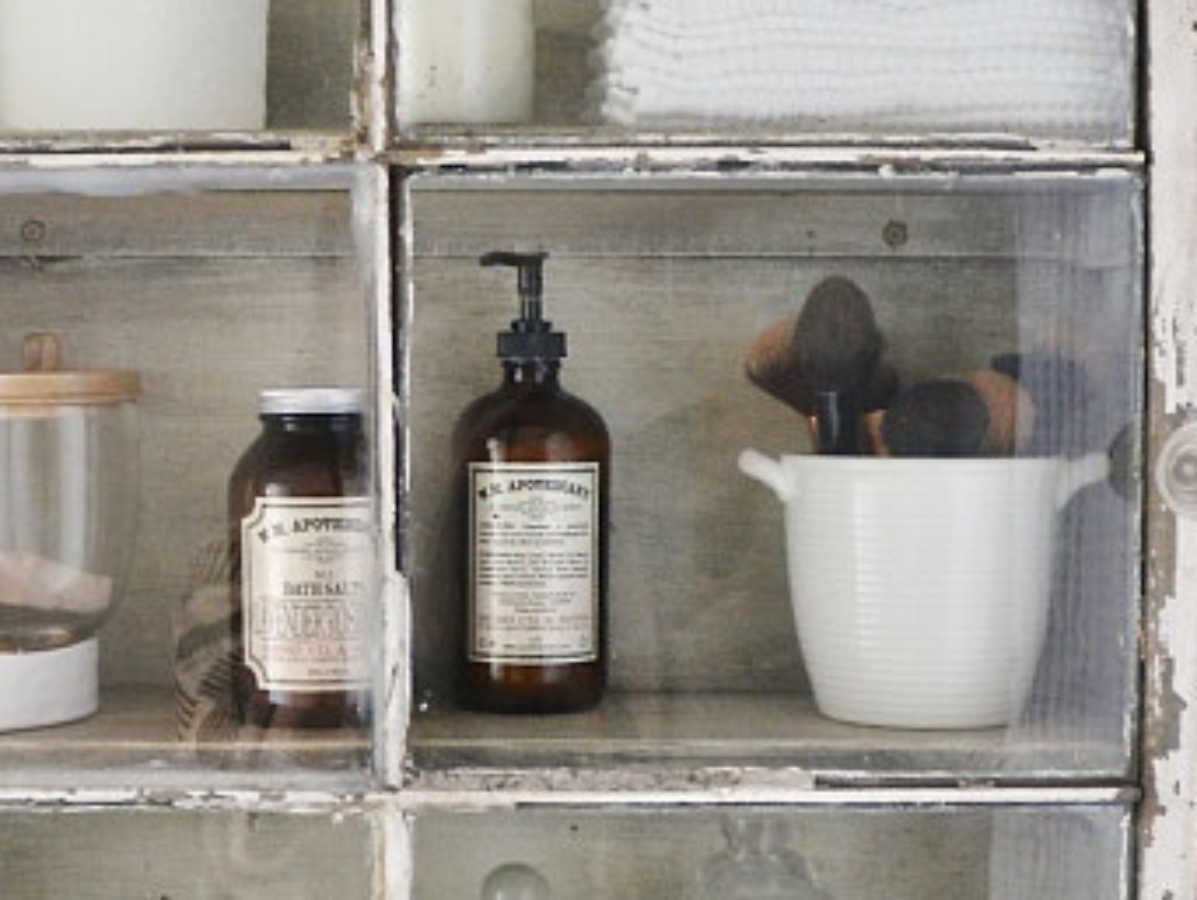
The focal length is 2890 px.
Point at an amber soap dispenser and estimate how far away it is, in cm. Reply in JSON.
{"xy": [533, 523], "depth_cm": 117.4}
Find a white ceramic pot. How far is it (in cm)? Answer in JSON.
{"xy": [922, 579], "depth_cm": 116.5}
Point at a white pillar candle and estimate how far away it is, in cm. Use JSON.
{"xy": [463, 33], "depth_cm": 114.4}
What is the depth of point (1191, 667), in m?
1.132
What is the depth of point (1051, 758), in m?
1.149
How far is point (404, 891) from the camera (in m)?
1.159
